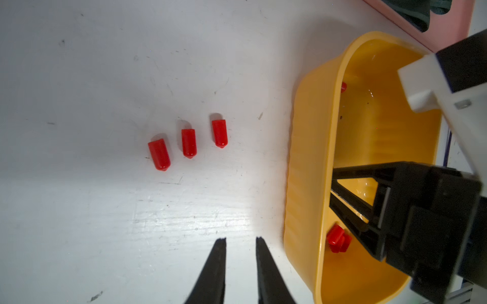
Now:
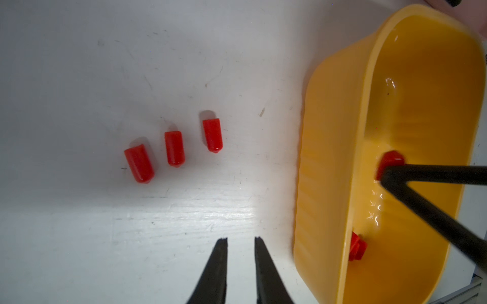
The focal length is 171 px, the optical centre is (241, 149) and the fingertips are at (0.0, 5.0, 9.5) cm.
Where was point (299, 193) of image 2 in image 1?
[288, 186]
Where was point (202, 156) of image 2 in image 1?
[210, 150]
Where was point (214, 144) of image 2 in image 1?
[220, 141]
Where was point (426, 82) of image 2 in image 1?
[398, 94]
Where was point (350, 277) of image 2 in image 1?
[334, 266]
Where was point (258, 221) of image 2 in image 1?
[256, 210]
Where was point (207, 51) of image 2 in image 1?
[216, 65]
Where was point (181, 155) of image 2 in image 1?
[193, 149]
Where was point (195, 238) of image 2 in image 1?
[202, 221]
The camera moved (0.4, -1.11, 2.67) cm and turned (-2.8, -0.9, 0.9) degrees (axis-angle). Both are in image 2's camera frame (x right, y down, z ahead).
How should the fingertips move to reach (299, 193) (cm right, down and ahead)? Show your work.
In image 1: (288, 186)
Lens distortion: small
Without the rotation = (288, 186) rotated by (2.8, 0.9, -0.9) degrees = (291, 177)
Disparity in y = 177 - 193 = -16 px
Pixels from centre = 177 - 149 = 28 px
Depth = (focal length * move down - pixels from centre * move ahead) / disparity = (171 * (-1.11) - 28 * 2.67) / (-16) = (-189.81 - 74.76) / (-16) = -264.57 / (-16) = 16.5 cm
Right of the camera ≈ 5.6 cm
Down from the camera ≈ 4.0 cm
From the fingertips = (right, down, depth) - fingertips = (5.6, 4.0, 16.5) - (0.0, 5.0, 9.5) = (5.6, -1.0, 7.0) cm
Between the fingers? no
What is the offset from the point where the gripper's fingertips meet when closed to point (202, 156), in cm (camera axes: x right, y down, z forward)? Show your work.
In image 1: (210, 150)
Lens distortion: small, but non-square pixels can throw off triangulation
Estimated depth ≈ 13.3 cm
Right of the camera = (x - centre x) * depth / focal length = (202 - 241) * 13.3 / 171 = -3.0 cm
Down from the camera = (y - centre y) * depth / focal length = (156 - 149) * 13.3 / 171 = 0.5 cm
From the fingertips = (right, down, depth) - fingertips = (-3.0, 0.5, 13.3) - (0.0, 5.0, 9.5) = (-3.0, -4.5, 3.8) cm
Between the fingers? no
